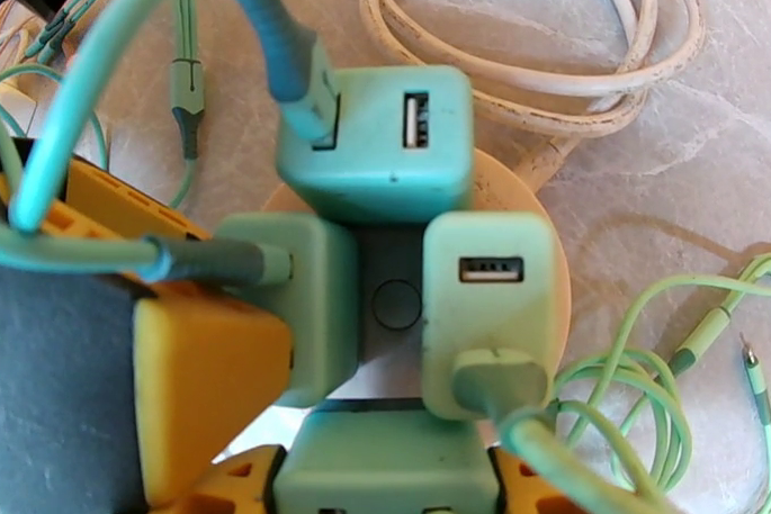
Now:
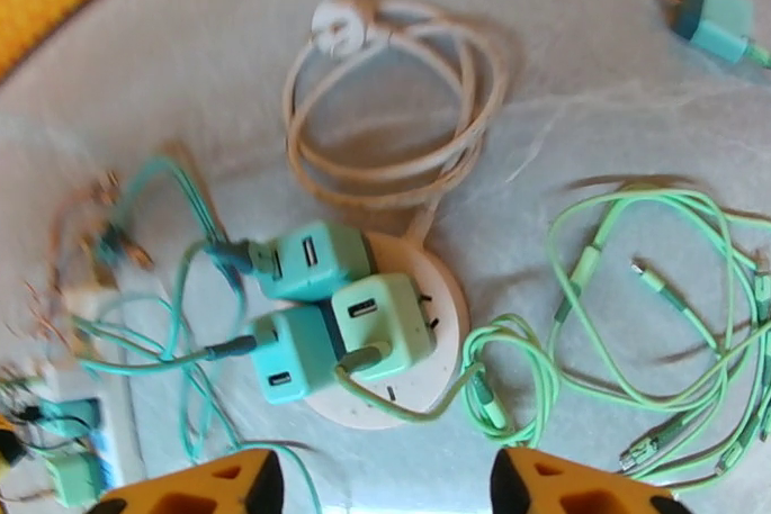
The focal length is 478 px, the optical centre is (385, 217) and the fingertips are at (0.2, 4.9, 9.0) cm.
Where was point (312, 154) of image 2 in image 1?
[396, 8]
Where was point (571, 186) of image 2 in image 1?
[714, 218]
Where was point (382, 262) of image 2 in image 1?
[478, 200]
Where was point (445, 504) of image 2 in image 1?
out of view
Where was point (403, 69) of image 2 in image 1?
out of view
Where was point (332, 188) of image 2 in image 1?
[424, 58]
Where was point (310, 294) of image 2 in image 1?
[380, 201]
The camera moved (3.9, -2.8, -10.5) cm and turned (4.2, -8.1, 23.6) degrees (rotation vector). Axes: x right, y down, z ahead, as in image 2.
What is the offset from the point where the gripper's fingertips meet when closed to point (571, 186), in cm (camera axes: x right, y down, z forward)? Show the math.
Match in image 1: (714, 218)
Lens distortion: too large to triangulate
Estimated depth ≈ 23.2 cm
Right of the camera ≈ 9.6 cm
Down from the camera ≈ -1.6 cm
Offset = (right, down, depth) − fingertips = (9.6, -1.6, 23.2) − (0.2, 4.9, 9.0) = (9.4, -6.5, 14.2) cm
If I closed now, would that point be between the fingertips? no
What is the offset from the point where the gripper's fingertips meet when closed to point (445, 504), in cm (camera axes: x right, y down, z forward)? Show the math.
Match in image 1: out of view, so can't triangulate
Estimated depth ≈ 23.3 cm
Right of the camera ≈ 3.4 cm
Down from the camera ≈ 16.4 cm
Offset = (right, down, depth) − fingertips = (3.4, 16.4, 23.3) − (0.2, 4.9, 9.0) = (3.2, 11.5, 14.3) cm
If I closed now, would that point be between the fingertips? no
